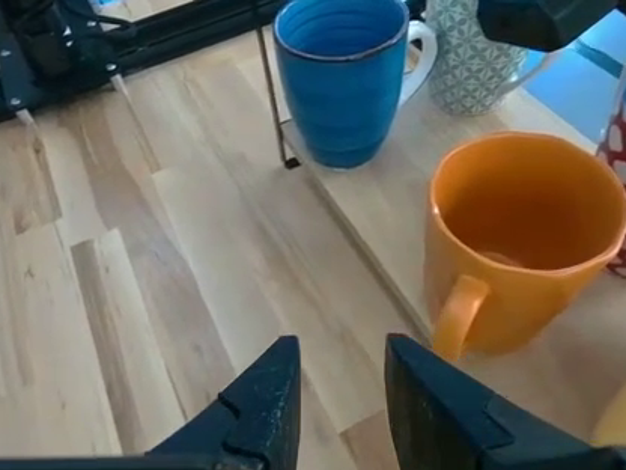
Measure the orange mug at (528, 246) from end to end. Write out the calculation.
True size ≈ 10.9 cm
Endpoints: (528, 133), (528, 342)
Size in the image = 342 - 133 = 209 px
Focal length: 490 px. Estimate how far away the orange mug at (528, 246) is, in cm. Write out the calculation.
Depth = focal length * true size / size in the image = 490 * 10.9 / 209 = 25.6 cm
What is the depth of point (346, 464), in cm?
30.1
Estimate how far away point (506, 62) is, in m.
0.347
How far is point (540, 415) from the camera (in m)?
0.262
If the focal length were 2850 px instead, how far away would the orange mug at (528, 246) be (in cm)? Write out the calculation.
Depth = focal length * true size / size in the image = 2850 * 10.9 / 209 = 148.6 cm
